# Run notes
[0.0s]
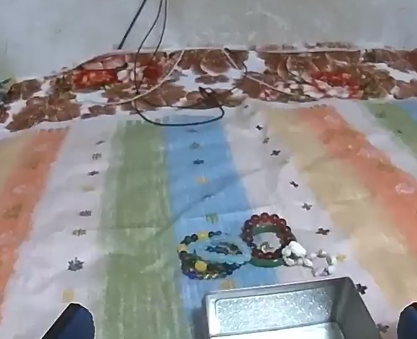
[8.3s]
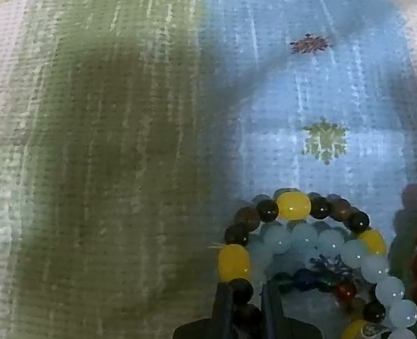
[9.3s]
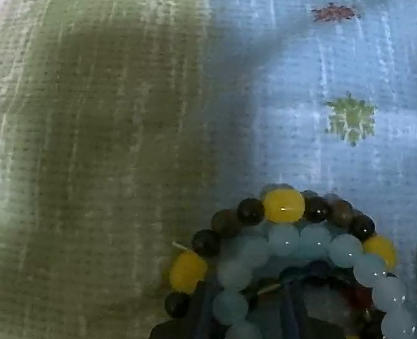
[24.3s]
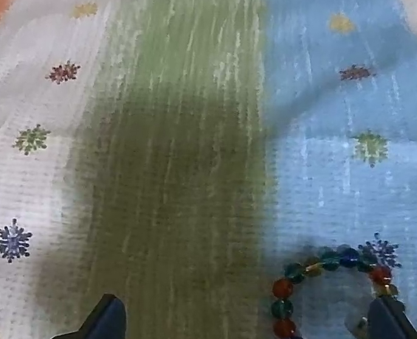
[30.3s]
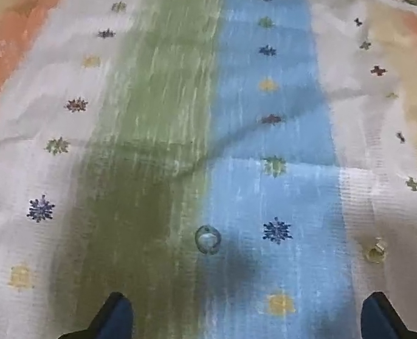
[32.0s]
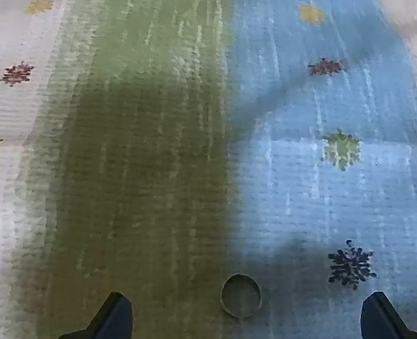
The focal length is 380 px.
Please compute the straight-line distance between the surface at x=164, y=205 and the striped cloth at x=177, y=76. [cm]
Roughly 7.6 cm in a straight line.
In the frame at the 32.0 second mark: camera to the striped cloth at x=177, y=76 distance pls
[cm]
It's about 20.4 cm away.
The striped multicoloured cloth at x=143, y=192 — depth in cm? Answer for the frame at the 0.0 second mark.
Estimated at 58.8 cm.
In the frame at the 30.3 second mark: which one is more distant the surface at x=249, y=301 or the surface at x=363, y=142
The surface at x=363, y=142 is further.
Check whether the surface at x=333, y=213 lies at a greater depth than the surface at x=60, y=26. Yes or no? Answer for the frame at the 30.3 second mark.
No.
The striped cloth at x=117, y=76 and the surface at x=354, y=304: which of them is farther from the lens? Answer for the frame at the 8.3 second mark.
I'd go with the striped cloth at x=117, y=76.
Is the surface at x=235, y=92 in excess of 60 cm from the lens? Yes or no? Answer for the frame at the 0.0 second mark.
Yes.
